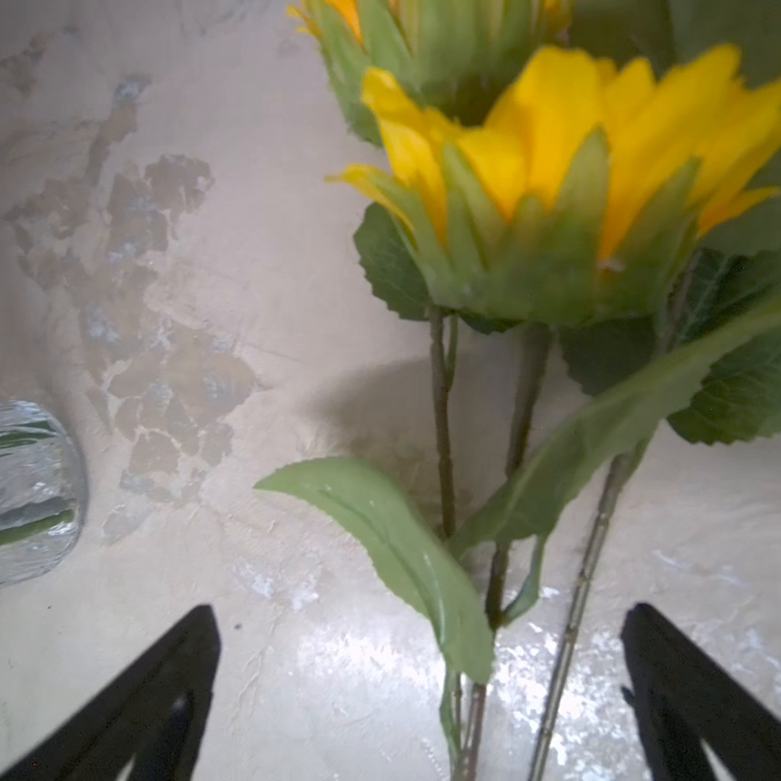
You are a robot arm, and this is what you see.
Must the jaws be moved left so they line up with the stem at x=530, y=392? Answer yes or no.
no
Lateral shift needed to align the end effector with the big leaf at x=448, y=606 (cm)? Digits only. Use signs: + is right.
0.6
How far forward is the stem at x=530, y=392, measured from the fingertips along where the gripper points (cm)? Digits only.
7.2
